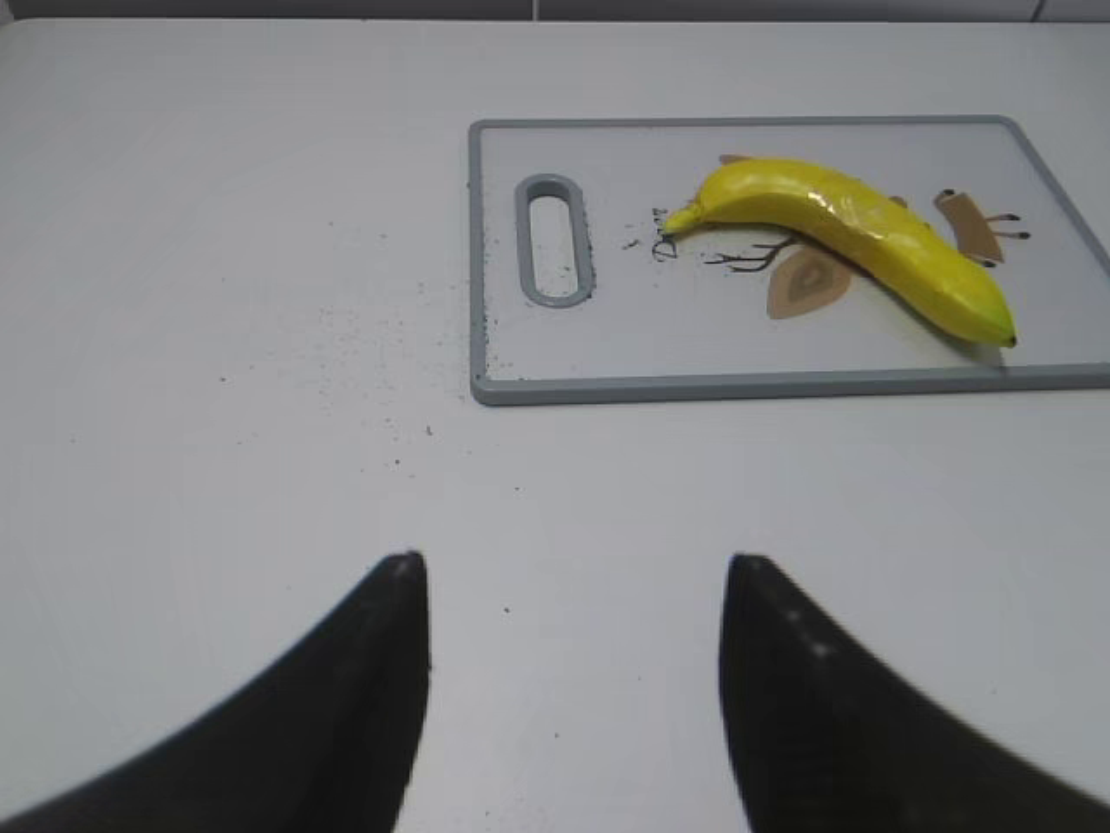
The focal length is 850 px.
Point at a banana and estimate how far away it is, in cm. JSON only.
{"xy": [816, 200], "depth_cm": 47.3}
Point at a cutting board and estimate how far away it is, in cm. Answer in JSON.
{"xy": [725, 313], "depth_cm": 45.9}
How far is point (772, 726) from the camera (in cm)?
9.7
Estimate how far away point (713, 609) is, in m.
0.357
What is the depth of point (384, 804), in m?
0.097
